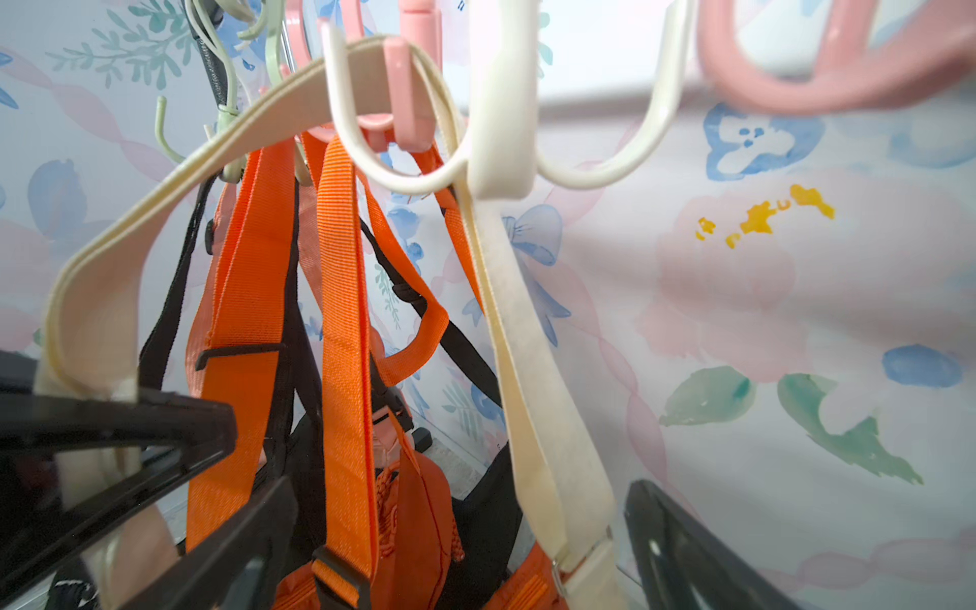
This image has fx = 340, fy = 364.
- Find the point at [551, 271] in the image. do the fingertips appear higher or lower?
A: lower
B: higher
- A
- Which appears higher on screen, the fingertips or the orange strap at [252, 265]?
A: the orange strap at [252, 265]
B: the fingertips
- A
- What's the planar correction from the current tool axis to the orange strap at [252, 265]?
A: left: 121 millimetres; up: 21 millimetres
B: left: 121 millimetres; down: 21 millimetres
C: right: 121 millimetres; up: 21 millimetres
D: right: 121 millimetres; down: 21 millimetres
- A
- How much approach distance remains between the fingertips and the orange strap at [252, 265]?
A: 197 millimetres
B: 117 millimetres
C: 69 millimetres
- B
